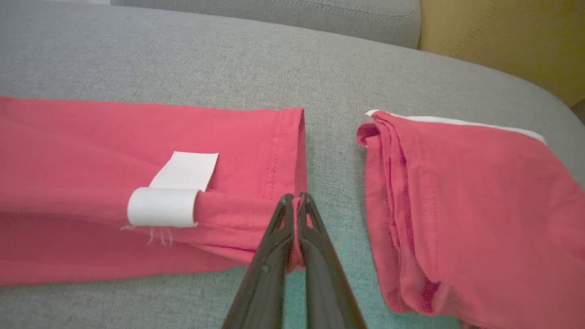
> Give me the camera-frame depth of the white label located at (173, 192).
Its depth is about 9.6 centimetres.
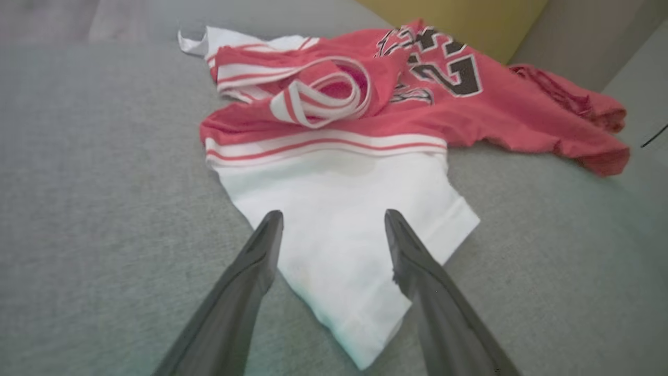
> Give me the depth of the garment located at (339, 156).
Its depth is about 16.1 centimetres.
